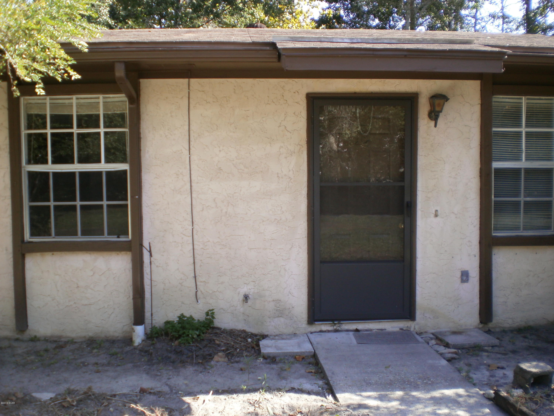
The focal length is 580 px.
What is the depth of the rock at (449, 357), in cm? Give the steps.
Endpoints: (441, 356), (459, 356)
Physical span: about 14.4 cm
Span in the image = 459 - 441 = 18 px
Depth = focal length * physical span / span in the image = 580 * 14.4 / 18 = 464.0 cm
